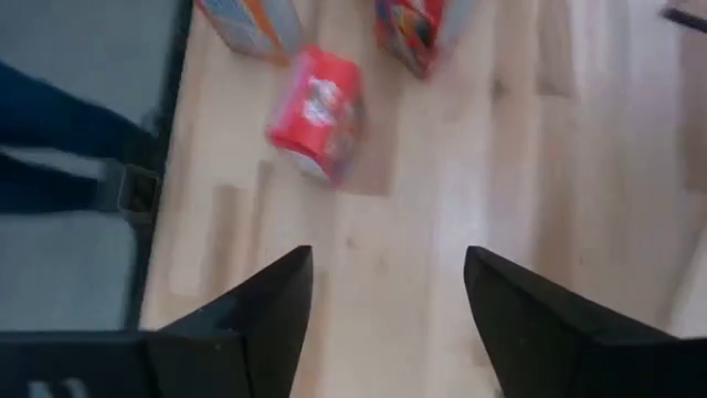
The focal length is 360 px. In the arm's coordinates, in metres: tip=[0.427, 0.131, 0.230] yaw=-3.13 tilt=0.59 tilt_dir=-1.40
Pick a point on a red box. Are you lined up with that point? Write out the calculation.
Red box: at (318, 111)
Going straight down, the gripper lands at: (394, 275)
Gap right in the image: about -0.046 m
Gap up in the image: about 0.101 m
Image right, in the arm's axes = (cos(yaw), sin(yaw)) = (cos(-3.13), sin(-3.13)) = (-1.000, -0.012)
Image up, in the arm's axes = (-sin(yaw), cos(yaw)) = (0.012, -1.000)
Move = gap right * image right + gap up * image up = -0.046 * (-1.000, -0.012) + 0.101 * (0.012, -1.000) = (0.047, -0.100) m
New position = tip + move = (0.427, 0.131) + (0.047, -0.100) = (0.474, 0.031) m
Distance to move = sqrt(0.047^2 + (-0.100)^2) = 0.110 m
Lined up (within 0.02 m)? 0.110 >= 0.02, so no
